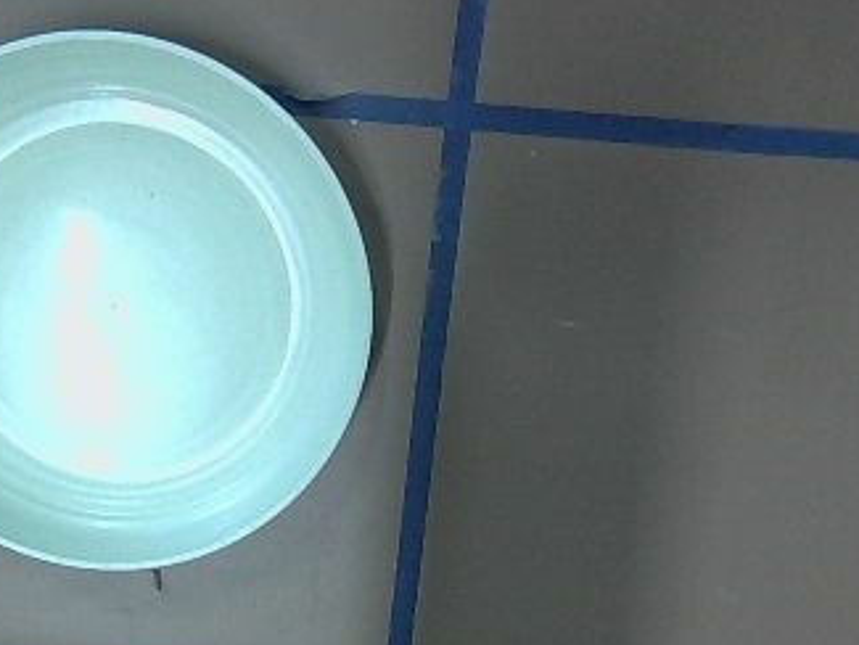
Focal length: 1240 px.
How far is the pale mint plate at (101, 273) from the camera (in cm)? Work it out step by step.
Actual size ≈ 19.5 cm
Edge pixels: (103, 33), (103, 567)
Size in pixels = 567 − 33 = 534 px
Depth = focal length × actual size ÷ size in pixels = 1240 × 19.5 ÷ 534 = 45.3 cm
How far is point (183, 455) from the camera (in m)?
0.480
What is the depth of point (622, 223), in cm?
46.0
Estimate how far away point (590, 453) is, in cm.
48.5
